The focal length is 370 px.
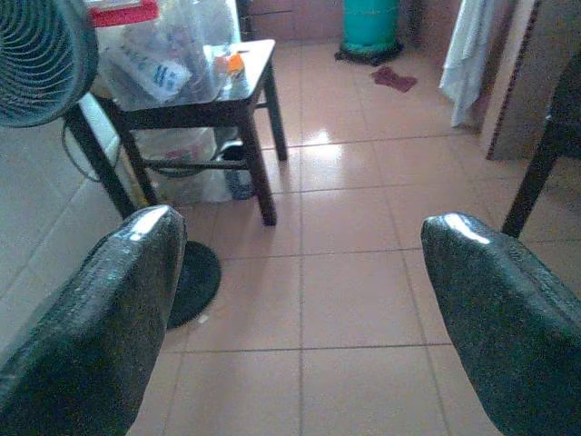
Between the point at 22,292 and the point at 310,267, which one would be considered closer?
the point at 22,292

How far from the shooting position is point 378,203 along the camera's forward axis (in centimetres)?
113.5

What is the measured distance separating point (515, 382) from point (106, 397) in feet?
0.23

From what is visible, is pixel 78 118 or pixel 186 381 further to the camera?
pixel 186 381

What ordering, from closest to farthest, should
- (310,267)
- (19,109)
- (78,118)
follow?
(19,109), (78,118), (310,267)

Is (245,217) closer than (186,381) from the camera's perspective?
No

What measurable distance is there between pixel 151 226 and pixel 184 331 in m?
0.89

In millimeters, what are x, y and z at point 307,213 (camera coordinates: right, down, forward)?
(48, 1, 1136)

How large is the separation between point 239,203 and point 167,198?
0.751ft

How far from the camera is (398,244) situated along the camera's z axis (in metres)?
1.01

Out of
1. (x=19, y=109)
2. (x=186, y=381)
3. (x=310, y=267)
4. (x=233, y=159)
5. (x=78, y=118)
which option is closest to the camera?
(x=19, y=109)

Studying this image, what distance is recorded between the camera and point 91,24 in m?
0.53

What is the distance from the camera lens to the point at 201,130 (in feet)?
3.53

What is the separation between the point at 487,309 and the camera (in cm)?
7.1

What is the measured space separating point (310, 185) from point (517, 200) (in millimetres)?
617

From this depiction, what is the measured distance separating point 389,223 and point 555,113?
49.2 cm

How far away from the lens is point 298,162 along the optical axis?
1.34m

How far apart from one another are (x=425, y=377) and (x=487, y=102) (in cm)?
92.3

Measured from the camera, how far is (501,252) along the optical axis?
0.07 metres

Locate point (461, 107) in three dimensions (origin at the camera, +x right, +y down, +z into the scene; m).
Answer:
(0.610, -0.381, 1.327)

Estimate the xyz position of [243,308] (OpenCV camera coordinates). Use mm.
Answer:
(-120, 236, 924)

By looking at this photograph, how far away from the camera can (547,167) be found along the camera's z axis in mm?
708

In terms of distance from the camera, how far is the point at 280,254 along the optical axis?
103.1 cm
